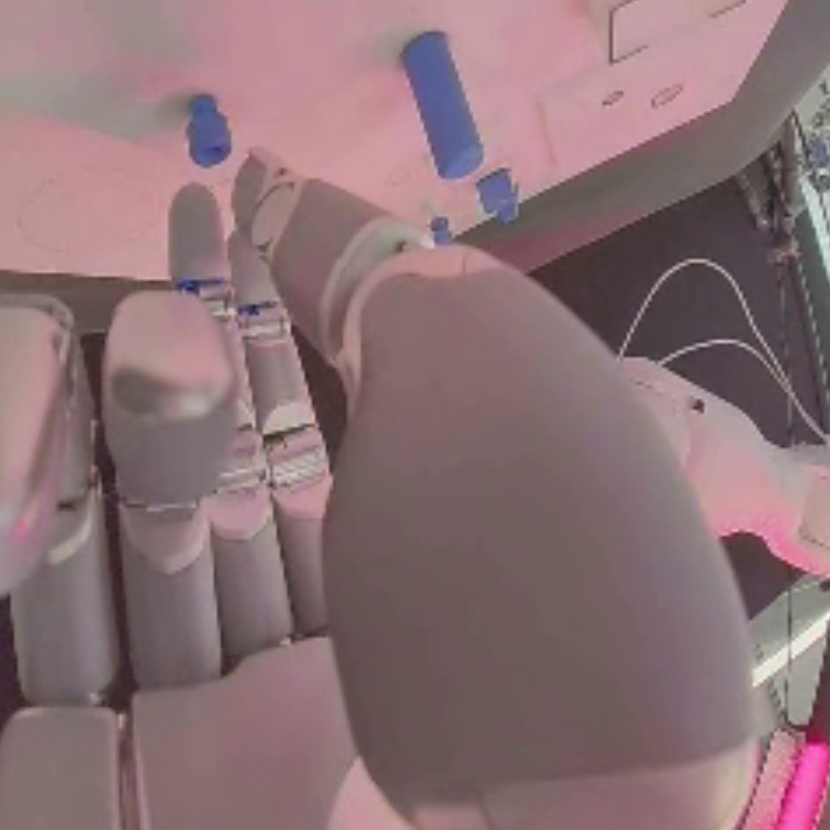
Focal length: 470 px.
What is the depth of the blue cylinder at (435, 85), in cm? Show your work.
True size: about 4.4 cm
Edges: (419, 35), (466, 178)
Size in the image = sqrt((466 - 419)^2 + (178 - 35)^2) = 151 px
Depth = focal length * true size / size in the image = 470 * 4.4 / 151 = 13.7 cm
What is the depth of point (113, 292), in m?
0.257
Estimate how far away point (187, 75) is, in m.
0.135
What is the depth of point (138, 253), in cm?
22.7
